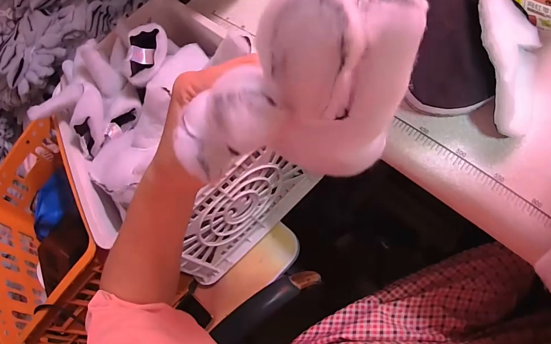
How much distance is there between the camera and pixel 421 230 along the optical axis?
0.943 meters

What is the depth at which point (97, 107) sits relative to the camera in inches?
20.81

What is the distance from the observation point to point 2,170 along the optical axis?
68.2cm

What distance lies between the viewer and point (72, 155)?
52.2 centimetres

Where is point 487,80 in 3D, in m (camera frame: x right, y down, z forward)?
(0.223, -0.091, 0.305)

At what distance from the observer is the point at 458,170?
1.078 ft

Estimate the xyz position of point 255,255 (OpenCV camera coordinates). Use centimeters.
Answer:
(-3.9, 15.6, 63.2)

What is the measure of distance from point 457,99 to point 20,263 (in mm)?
938

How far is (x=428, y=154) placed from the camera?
0.346 metres

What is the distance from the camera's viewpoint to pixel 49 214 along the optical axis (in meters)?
0.716

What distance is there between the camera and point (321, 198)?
115.8 cm

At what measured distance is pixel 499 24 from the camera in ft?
0.914

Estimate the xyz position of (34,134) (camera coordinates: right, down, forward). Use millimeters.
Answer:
(-567, -64, 661)
